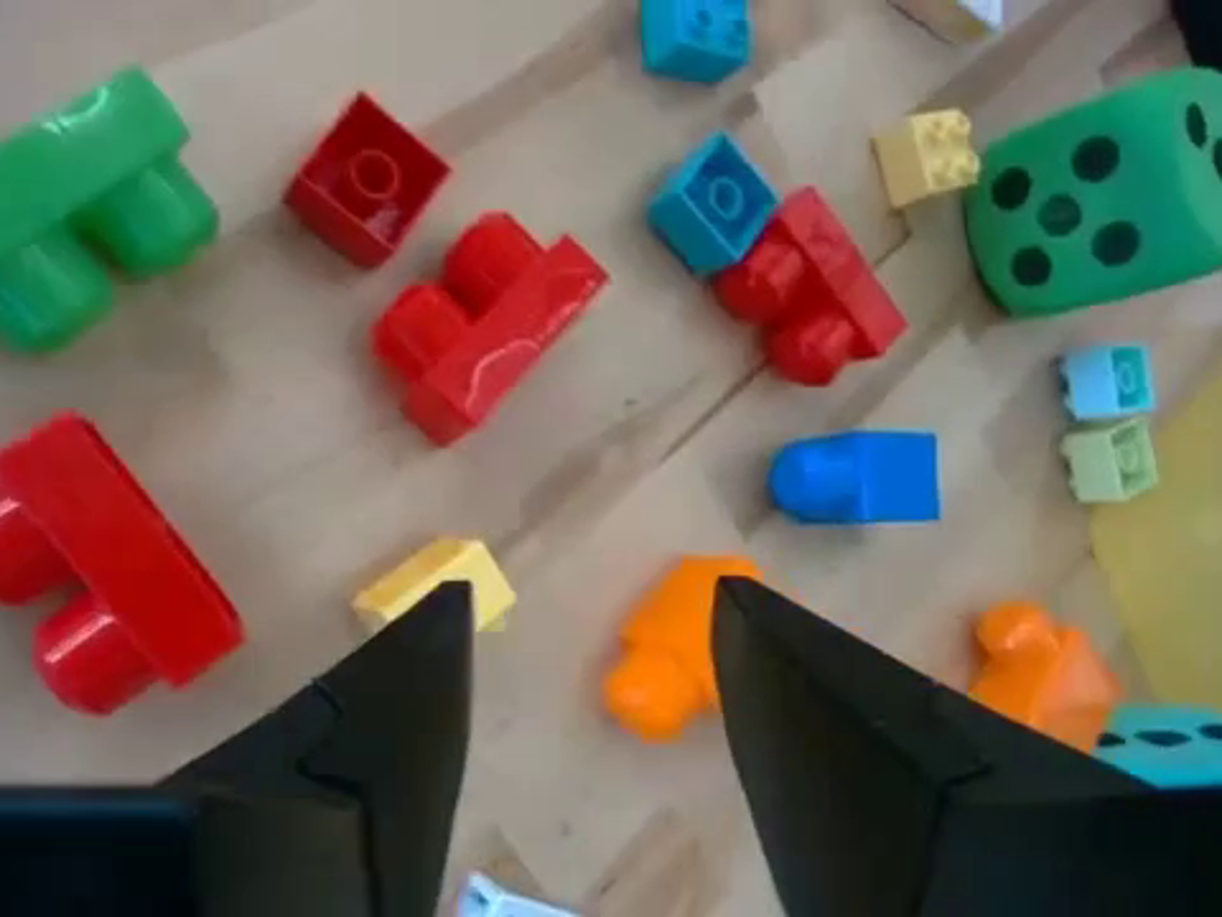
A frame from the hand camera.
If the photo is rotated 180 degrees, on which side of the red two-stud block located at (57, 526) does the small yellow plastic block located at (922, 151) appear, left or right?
left

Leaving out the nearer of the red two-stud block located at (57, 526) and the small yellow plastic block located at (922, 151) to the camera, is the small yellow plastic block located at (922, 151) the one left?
yes

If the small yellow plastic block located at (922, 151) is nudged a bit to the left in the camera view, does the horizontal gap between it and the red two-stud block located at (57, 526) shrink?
yes

